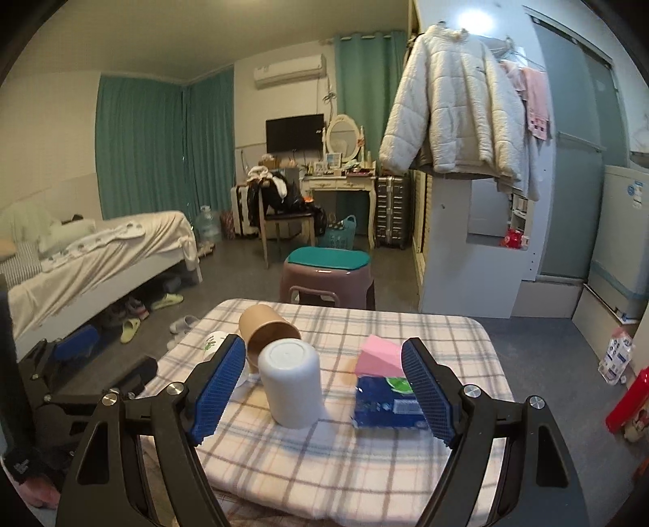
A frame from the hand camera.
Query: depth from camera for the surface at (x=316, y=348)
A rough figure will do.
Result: Around 41 centimetres.
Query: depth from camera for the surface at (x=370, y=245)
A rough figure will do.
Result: Around 244 centimetres.
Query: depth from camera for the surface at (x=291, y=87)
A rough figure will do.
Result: Around 237 centimetres.
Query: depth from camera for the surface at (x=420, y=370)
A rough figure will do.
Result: Around 9 centimetres.
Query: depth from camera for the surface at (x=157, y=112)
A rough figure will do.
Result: Around 237 centimetres.
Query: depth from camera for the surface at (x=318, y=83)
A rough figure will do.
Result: Around 228 centimetres.
